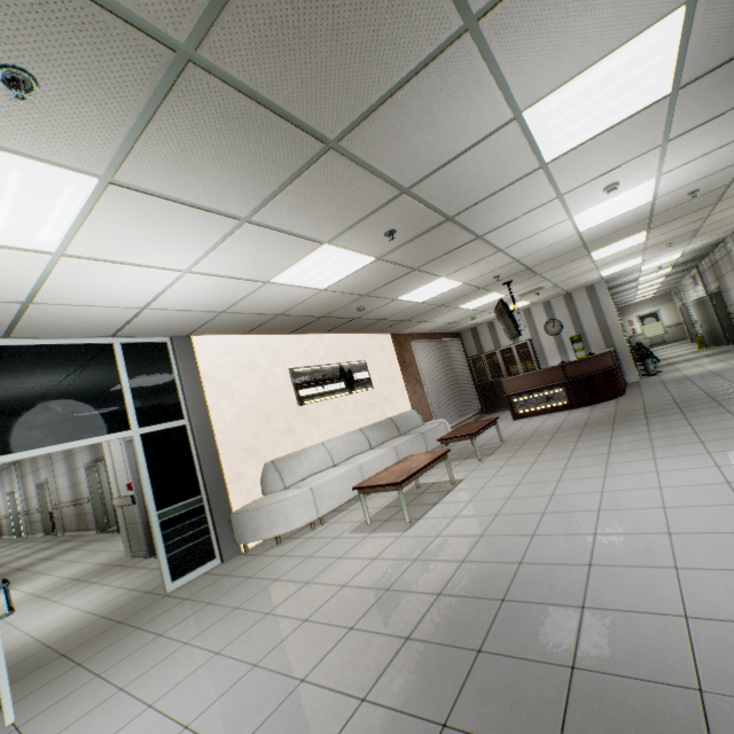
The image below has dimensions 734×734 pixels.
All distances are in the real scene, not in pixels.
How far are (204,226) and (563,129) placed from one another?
3.05 metres

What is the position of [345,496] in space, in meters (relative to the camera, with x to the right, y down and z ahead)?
(-0.35, 2.10, 5.97)

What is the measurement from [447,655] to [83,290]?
4153 millimetres

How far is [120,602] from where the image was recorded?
463 cm

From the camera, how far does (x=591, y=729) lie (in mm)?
1532

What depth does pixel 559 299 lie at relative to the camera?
12391mm

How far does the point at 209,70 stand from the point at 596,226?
611 centimetres

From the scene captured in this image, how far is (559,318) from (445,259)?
8.81 metres

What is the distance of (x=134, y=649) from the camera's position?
332cm

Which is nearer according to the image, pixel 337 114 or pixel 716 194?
pixel 337 114

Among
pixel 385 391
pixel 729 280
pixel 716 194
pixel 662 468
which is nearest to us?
pixel 662 468

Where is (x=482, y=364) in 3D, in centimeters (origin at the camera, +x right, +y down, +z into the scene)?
(430, -11, 1370)

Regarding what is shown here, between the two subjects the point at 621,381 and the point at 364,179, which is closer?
the point at 364,179

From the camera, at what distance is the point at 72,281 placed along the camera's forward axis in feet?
10.6

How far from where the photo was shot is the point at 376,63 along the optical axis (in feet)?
6.46

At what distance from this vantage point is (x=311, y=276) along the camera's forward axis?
15.2ft

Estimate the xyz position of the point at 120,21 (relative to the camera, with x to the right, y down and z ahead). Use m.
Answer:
(-0.99, -1.38, 1.47)

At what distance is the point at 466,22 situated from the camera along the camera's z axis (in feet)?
6.21

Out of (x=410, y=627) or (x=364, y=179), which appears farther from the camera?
(x=364, y=179)

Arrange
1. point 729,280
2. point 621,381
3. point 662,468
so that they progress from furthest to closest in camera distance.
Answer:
point 729,280 > point 621,381 > point 662,468

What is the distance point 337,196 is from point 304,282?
5.95 ft

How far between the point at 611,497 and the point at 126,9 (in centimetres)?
490

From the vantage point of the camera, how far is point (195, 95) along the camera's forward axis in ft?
6.11
